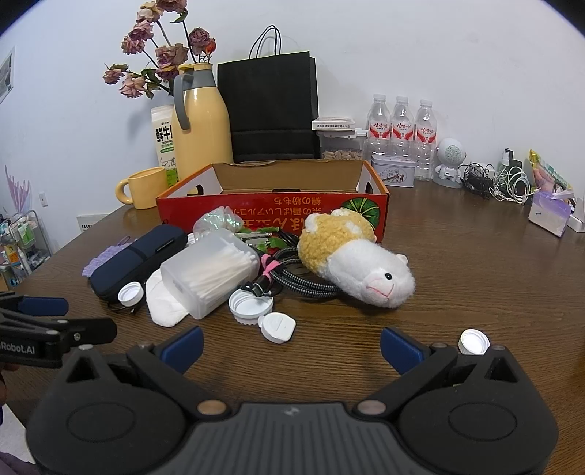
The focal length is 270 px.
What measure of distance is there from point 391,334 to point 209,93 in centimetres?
59.8

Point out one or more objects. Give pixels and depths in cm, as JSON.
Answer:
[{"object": "plush sheep", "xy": [358, 263], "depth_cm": 22.7}, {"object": "red box", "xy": [272, 205], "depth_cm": 34.2}, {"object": "brown desk", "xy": [475, 256], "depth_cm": 32.4}]

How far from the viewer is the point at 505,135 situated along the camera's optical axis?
54.8cm

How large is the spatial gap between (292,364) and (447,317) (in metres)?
0.157

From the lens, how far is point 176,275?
0.234 m

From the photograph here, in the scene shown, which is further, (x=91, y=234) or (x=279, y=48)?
(x=279, y=48)

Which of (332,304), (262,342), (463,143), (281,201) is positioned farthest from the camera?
(463,143)

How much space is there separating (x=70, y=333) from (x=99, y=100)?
44.25 inches

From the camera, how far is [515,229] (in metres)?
0.400

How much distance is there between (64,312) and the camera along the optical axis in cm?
20.1

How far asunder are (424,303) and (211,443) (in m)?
0.258

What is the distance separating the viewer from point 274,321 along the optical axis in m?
0.225

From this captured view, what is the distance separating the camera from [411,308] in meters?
0.248

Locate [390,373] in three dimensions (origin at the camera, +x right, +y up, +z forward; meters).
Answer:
(0.075, -0.085, 0.188)

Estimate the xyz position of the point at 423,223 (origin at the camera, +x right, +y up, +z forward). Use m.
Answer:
(0.220, 0.068, 0.418)

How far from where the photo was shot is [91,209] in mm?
1029

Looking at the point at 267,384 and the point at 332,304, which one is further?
the point at 332,304

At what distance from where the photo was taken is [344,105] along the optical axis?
25.20 inches
